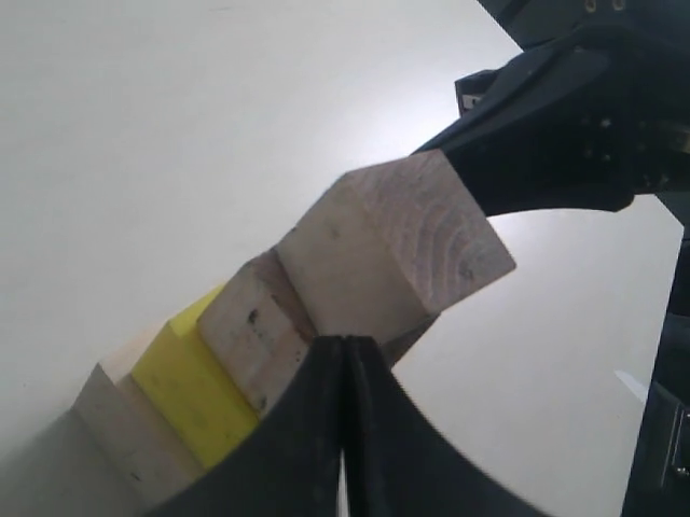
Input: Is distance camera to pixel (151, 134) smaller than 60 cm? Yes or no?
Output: Yes
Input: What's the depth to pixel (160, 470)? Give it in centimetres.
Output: 23.0 cm
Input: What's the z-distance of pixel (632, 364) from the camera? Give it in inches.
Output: 21.9 in
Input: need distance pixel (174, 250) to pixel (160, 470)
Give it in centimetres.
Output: 15.0 cm
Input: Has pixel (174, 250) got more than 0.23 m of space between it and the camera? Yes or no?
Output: Yes
